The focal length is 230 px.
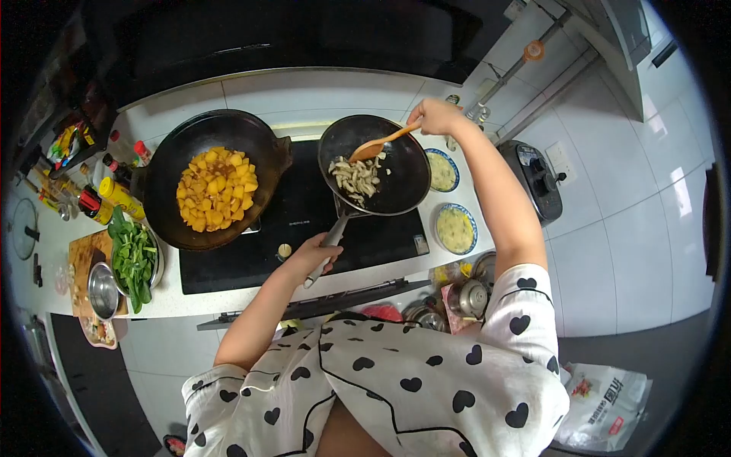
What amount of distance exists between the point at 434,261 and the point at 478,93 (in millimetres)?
622

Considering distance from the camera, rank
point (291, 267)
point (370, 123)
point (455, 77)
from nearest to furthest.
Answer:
point (291, 267), point (455, 77), point (370, 123)

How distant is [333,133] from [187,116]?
1.376ft

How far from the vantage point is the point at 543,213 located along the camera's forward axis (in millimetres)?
590

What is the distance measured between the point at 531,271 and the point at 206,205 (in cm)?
63.9

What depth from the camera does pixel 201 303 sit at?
496 mm

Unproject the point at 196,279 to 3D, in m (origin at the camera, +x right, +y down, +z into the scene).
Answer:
(-0.442, 0.153, 0.504)

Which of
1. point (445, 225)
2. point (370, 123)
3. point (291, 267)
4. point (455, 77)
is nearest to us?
point (291, 267)

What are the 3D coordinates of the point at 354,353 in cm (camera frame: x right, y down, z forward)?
(-0.7, 16.6, 26.3)

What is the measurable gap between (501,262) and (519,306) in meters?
0.084

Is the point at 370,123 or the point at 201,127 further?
the point at 370,123

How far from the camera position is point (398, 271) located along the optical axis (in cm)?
69.7

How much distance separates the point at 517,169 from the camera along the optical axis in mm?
634

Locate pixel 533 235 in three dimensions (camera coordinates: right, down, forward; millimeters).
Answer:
(218, 16, 235)

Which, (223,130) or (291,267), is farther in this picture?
(223,130)

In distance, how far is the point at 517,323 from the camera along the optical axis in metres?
0.187

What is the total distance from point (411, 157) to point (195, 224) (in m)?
0.621

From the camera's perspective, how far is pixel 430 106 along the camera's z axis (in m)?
0.335

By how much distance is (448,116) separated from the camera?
312 mm

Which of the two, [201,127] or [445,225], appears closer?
[201,127]

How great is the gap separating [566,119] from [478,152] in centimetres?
74.7

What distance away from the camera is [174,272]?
49.8 centimetres

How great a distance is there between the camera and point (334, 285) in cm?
63.8
